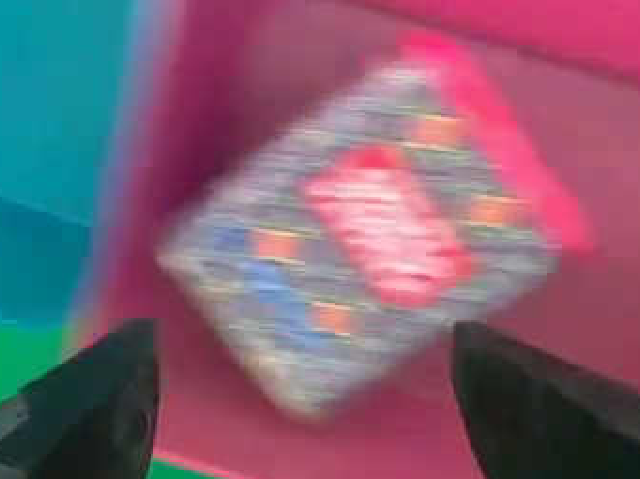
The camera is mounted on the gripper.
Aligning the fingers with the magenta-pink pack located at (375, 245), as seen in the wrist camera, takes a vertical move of 3 millimeters up.
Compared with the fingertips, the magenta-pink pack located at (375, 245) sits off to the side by 19 millimeters right.
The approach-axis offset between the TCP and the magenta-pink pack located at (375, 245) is 40 millimeters.
